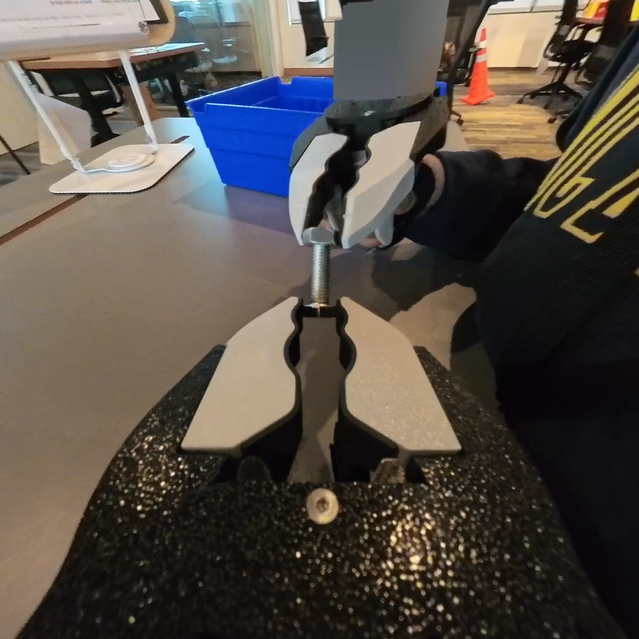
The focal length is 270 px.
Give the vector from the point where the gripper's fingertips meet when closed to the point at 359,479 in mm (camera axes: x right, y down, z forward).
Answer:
(22, 97, 4)

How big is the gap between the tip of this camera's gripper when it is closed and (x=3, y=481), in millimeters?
207

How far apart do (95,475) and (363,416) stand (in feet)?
0.57

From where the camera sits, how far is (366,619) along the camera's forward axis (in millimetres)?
38

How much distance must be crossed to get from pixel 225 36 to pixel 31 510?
6845mm

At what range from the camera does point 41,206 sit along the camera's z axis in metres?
0.39

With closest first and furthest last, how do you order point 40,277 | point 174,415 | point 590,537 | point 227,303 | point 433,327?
point 174,415
point 590,537
point 433,327
point 227,303
point 40,277

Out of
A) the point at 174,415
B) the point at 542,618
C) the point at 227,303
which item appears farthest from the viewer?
the point at 227,303

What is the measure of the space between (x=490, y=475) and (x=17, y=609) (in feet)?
0.67

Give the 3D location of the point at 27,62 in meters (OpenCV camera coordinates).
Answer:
(-1.863, -1.638, 1.710)

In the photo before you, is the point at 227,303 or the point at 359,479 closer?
the point at 359,479

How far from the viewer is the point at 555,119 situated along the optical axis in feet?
9.79

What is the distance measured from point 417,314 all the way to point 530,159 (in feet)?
0.54

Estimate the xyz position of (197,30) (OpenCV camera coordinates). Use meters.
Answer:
(-2.051, -4.880, 4.521)

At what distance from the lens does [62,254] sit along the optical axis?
30.6 centimetres

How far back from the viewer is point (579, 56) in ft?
10.15

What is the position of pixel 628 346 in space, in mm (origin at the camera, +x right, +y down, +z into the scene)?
(117, 10, 101)

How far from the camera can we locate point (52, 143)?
1.96m

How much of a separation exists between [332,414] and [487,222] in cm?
21.1

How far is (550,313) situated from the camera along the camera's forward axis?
13.1cm

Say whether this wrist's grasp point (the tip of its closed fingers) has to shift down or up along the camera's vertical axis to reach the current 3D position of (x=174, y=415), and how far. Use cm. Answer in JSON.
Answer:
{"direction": "down", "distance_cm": 3.4}

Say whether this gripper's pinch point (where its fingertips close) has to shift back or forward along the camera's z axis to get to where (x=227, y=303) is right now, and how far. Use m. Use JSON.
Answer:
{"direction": "forward", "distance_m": 0.101}

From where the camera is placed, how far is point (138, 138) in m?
0.60

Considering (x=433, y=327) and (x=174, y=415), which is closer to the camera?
(x=174, y=415)

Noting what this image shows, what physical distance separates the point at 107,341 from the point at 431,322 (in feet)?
0.87

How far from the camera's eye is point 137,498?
0.05 m

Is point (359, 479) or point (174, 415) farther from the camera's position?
point (359, 479)
